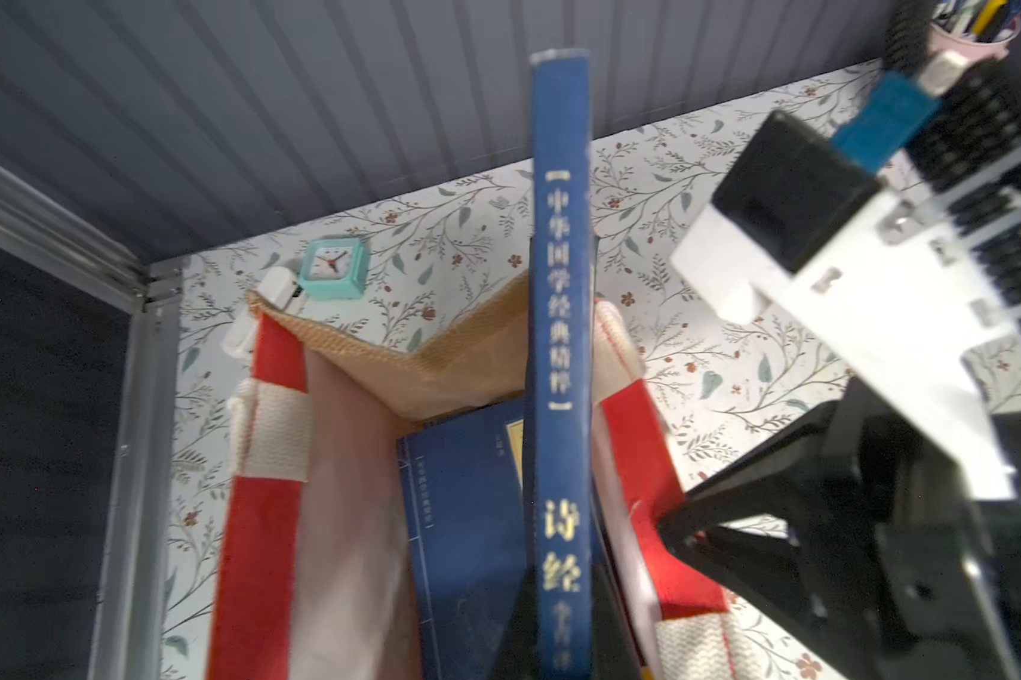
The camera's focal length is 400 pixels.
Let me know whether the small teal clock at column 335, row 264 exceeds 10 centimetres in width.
No.
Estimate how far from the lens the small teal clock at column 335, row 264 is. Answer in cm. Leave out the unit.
45.7
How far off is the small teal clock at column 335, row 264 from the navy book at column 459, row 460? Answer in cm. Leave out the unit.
30.2
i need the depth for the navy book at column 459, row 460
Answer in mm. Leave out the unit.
285
